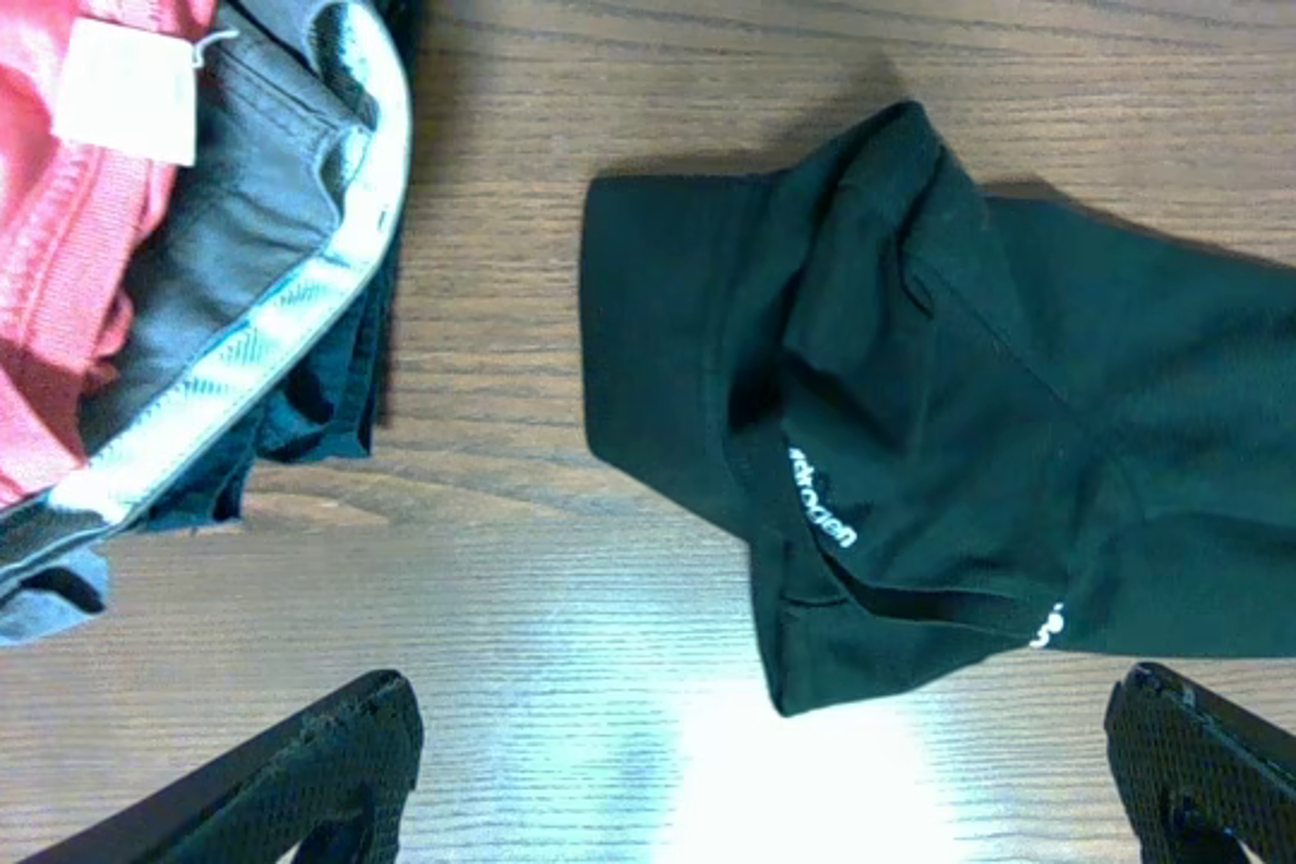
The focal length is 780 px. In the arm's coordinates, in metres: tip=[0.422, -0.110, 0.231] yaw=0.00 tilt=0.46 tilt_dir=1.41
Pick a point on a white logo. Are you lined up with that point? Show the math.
White logo: at (822, 517)
Spot straight below the gripper: (720, 514)
Gap right in the image ≈ 0.036 m
Gap up in the image ≈ 0.002 m
Image right, in the arm's axes = (cos(yaw), sin(yaw)) = (cos(0.00), sin(0.00)) = (1.000, 0.000)
Image up, in the arm's axes = (-sin(yaw), cos(yaw)) = (0.000, 1.000)
Move = gap right * image right + gap up * image up = 0.036 * (1.000, 0.000) + 0.002 * (0.000, 1.000) = (0.036, 0.002) m
Target = tip + move = (0.422, -0.110) + (0.036, 0.002) = (0.458, -0.108) m
Length of the move = sqrt(0.036^2 + 0.002^2) = 0.036 m
Lined up (within 0.02 m)? 0.036 >= 0.02, so no
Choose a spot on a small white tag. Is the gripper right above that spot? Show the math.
Small white tag: at (123, 109)
Spot straight below the gripper: (720, 514)
Gap right in the image ≈ -0.166 m
Gap up in the image ≈ 0.119 m
Image right, in the arm's axes = (cos(yaw), sin(yaw)) = (cos(0.00), sin(0.00)) = (1.000, 0.000)
Image up, in the arm's axes = (-sin(yaw), cos(yaw)) = (0.000, 1.000)
Move = gap right * image right + gap up * image up = -0.166 * (1.000, 0.000) + 0.119 * (0.000, 1.000) = (-0.166, 0.119) m
Target = tip + move = (0.422, -0.110) + (-0.166, 0.119) = (0.256, 0.009) m
Length of the move = sqrt((-0.166)^2 + 0.119^2) = 0.204 m
Lined up (within 0.02 m)? 0.204 >= 0.02, so no
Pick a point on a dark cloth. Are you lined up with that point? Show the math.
Dark cloth: at (1045, 430)
Spot straight below the gripper: (720, 514)
Gap right in the image ≈ 0.134 m
Gap up in the image ≈ 0.035 m
Image right, in the arm's axes = (cos(yaw), sin(yaw)) = (cos(0.00), sin(0.00)) = (1.000, 0.000)
Image up, in the arm's axes = (-sin(yaw), cos(yaw)) = (0.000, 1.000)
Move = gap right * image right + gap up * image up = 0.134 * (1.000, 0.000) + 0.035 * (0.000, 1.000) = (0.134, 0.035) m
Target = tip + move = (0.422, -0.110) + (0.134, 0.035) = (0.556, -0.075) m
Length of the move = sqrt(0.134^2 + 0.035^2) = 0.138 m
Lined up (within 0.02 m)? 0.138 >= 0.02, so no
